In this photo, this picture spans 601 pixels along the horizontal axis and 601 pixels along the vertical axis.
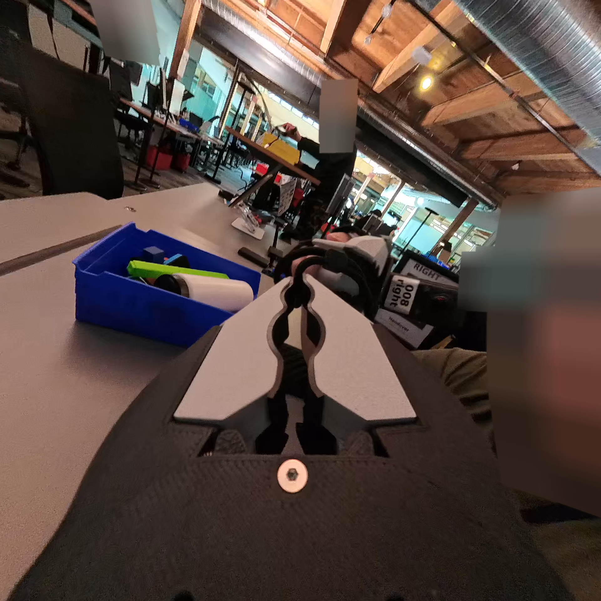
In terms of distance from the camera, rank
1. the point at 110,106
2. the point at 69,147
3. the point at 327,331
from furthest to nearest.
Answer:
the point at 110,106, the point at 69,147, the point at 327,331

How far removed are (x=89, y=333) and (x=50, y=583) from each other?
1.393ft

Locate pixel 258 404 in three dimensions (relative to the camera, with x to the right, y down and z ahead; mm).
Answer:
(-12, 28, 68)

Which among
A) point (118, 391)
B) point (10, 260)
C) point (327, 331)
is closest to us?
point (327, 331)

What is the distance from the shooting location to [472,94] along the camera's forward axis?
3994 mm

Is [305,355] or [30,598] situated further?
[305,355]

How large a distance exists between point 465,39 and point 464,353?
15.406ft

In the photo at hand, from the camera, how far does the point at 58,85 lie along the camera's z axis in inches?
29.26

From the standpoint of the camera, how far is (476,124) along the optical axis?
4803 millimetres

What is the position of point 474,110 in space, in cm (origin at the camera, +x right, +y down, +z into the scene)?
(259.2, -282.5, 375.8)

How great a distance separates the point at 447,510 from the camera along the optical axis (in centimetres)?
4.5

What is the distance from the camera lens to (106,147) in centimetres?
99.6

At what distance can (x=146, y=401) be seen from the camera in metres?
0.069

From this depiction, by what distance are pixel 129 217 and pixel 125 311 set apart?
1.640 feet

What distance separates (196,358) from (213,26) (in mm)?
7255

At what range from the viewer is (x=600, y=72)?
72.22 inches

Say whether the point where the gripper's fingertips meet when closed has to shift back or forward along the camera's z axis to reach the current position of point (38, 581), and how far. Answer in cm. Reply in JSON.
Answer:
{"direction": "back", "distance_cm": 11.1}

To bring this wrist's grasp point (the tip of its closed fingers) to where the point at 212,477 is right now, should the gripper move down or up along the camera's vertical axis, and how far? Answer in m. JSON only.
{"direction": "down", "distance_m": 0.050}

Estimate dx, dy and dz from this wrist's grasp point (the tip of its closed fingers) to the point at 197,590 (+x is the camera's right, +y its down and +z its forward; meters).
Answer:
(-0.015, 0.058, -0.115)

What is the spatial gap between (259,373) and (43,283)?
514 mm

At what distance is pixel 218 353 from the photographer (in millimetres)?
84

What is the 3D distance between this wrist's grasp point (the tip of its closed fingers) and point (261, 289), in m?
0.683

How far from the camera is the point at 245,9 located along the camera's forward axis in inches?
176.83

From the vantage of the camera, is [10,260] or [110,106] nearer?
[10,260]

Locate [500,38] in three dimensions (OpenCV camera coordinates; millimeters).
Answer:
(1510, -1969, 1899)

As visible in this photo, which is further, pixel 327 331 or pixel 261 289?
pixel 261 289

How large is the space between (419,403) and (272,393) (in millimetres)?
40
